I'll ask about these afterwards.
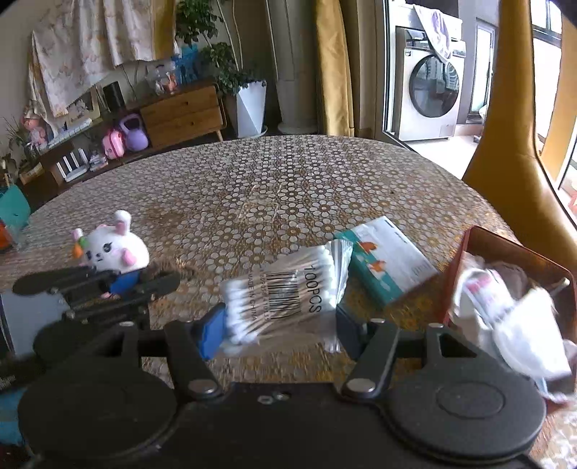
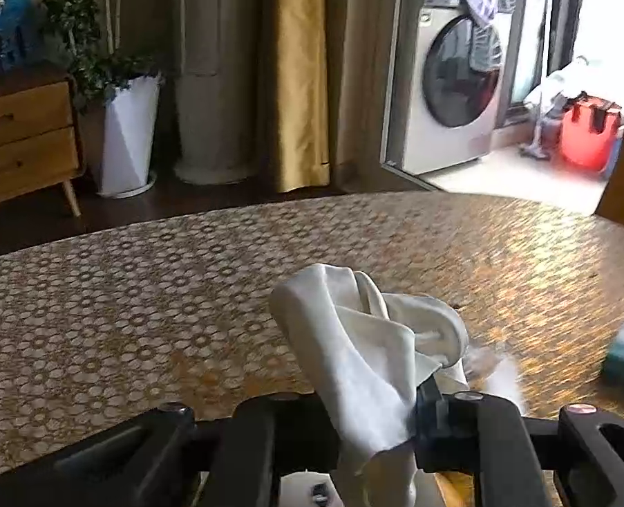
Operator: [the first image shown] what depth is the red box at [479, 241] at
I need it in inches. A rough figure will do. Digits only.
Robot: 10
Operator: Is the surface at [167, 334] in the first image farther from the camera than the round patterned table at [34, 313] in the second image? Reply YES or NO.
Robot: NO
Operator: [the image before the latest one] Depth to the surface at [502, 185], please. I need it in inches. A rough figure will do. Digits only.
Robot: 20
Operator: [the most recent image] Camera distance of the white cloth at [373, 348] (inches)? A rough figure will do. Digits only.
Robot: 5
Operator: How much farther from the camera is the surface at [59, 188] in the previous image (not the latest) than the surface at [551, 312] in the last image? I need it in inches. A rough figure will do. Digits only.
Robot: 40
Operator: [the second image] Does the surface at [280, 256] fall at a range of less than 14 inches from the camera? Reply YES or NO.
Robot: NO
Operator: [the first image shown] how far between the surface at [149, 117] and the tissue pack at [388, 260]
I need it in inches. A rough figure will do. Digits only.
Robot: 67
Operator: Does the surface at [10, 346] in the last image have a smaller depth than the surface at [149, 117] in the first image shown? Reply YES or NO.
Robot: YES
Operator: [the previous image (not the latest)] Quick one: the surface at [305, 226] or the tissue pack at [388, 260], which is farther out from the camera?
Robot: surface at [305, 226]
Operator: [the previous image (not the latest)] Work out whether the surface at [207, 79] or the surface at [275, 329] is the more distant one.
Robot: surface at [207, 79]
